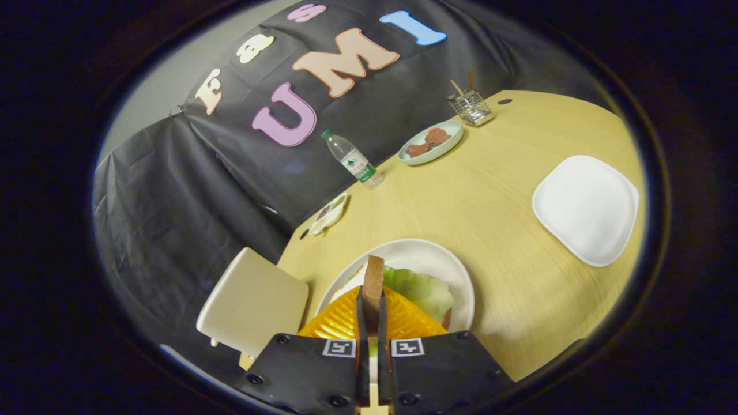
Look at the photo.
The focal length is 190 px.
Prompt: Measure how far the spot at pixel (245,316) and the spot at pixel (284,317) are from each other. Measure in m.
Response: ~0.077 m

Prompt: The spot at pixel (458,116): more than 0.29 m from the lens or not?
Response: yes

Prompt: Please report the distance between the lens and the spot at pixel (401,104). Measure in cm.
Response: ~68.6 cm

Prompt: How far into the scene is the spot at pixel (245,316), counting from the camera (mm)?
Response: ~201 mm

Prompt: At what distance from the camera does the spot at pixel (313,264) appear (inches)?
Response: ~17.9 in

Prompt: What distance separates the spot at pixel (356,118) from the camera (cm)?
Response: ~74.4 cm

